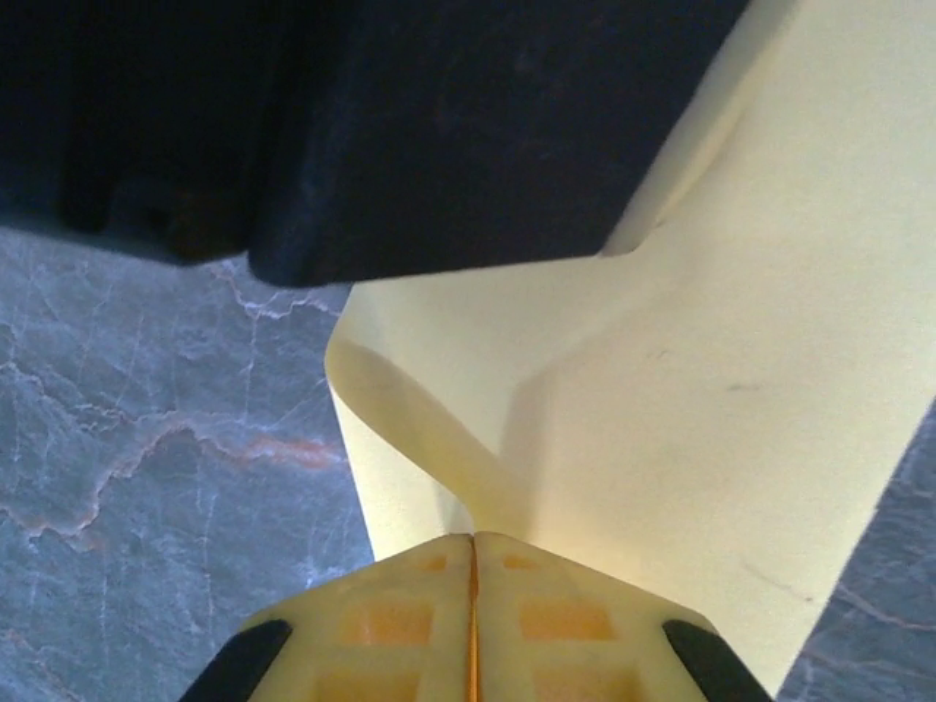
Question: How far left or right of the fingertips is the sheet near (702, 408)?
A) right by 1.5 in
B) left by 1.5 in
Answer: A)

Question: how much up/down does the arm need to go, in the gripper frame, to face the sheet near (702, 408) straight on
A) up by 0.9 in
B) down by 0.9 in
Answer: A)

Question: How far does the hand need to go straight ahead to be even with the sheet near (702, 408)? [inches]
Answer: 0.5 in

